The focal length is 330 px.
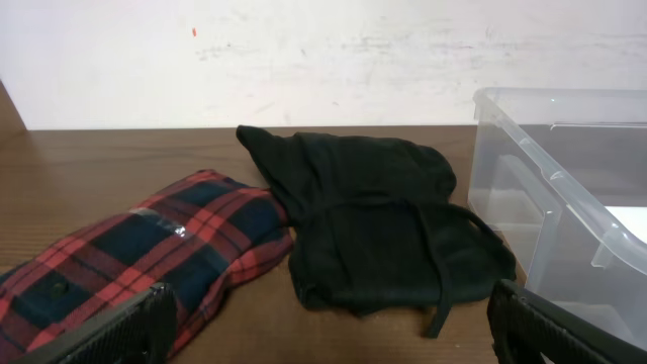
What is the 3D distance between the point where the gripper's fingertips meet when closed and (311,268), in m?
0.156

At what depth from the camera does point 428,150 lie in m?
0.419

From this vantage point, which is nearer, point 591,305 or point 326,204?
point 591,305

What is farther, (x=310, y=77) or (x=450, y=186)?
(x=310, y=77)

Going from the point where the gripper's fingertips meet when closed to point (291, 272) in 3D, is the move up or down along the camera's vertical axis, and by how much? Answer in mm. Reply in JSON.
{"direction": "down", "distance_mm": 39}

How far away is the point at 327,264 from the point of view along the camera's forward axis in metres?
0.249

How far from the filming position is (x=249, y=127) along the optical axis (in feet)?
1.216

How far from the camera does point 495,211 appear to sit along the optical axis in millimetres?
326

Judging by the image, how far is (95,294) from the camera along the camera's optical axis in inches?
9.02

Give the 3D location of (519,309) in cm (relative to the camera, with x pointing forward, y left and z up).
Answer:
(7.7, -4.5, -3.0)

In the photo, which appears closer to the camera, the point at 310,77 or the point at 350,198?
the point at 350,198

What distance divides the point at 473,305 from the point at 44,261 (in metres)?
0.349

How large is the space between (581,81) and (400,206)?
1.634 feet

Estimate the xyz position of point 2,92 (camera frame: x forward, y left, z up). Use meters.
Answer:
(0.568, 0.565, 0.157)

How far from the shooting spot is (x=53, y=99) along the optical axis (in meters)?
0.580

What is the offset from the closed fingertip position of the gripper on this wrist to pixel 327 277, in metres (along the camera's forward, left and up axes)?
(0.145, -0.001, -0.036)

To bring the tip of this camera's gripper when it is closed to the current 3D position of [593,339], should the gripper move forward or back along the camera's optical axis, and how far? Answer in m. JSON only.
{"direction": "back", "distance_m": 0.033}

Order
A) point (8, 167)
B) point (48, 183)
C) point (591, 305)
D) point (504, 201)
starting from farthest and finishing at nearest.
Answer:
1. point (8, 167)
2. point (48, 183)
3. point (504, 201)
4. point (591, 305)

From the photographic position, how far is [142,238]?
27.1 centimetres

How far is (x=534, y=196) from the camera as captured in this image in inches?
9.62

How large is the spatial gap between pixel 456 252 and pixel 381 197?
82 millimetres

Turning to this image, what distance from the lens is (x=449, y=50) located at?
0.540 meters

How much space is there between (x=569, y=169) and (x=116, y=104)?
0.713 meters

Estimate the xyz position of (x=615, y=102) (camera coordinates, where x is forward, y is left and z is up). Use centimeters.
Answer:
(36.5, -32.4, 9.0)

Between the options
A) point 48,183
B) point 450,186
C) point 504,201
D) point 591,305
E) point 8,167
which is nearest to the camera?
point 591,305

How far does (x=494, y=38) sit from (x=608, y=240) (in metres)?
0.468

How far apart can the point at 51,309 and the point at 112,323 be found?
8.15 inches
